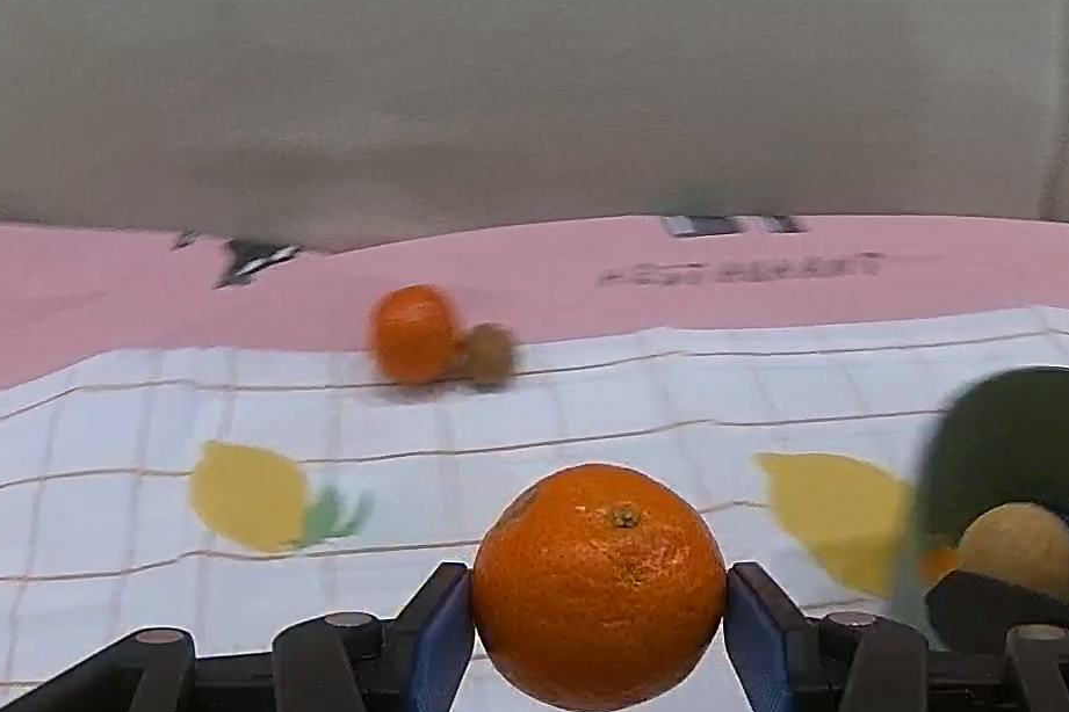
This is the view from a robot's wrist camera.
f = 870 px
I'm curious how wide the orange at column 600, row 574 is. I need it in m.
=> 0.039
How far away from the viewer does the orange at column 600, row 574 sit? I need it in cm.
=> 12.9
